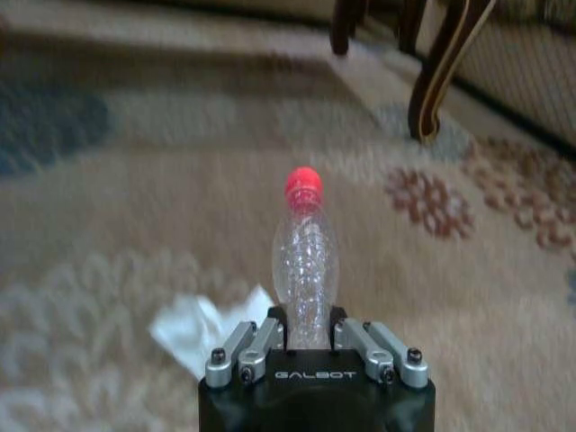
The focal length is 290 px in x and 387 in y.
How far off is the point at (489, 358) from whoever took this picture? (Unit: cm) Approx. 41.6 cm
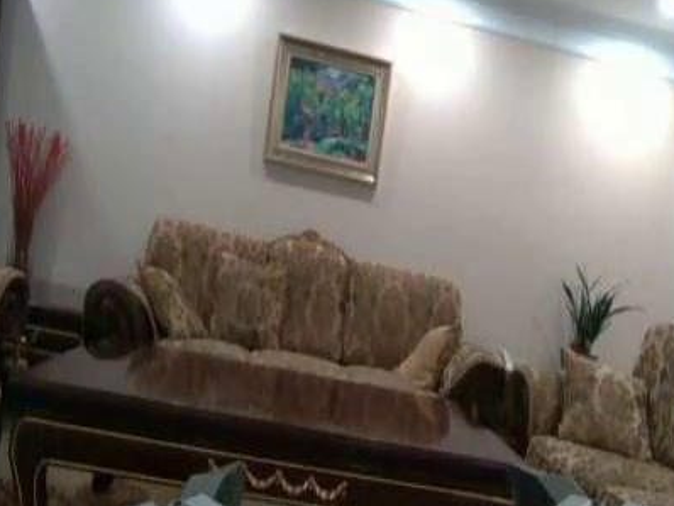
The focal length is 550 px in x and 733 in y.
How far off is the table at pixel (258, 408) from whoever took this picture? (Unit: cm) Approx. 185.2 cm
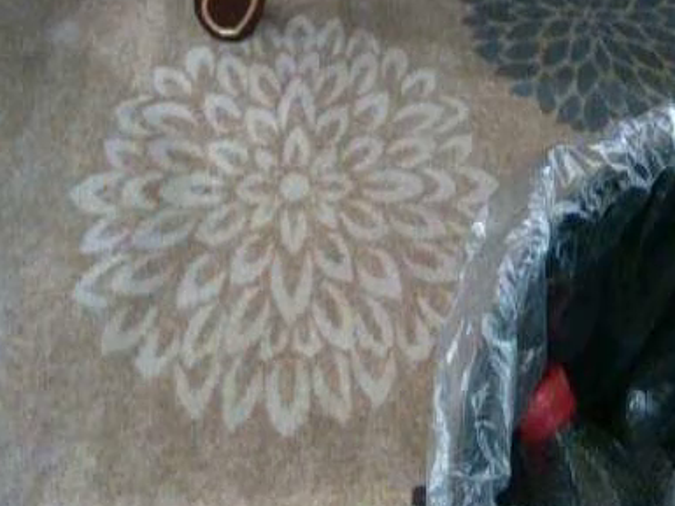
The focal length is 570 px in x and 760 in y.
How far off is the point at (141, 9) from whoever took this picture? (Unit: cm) Approx. 77.6 cm
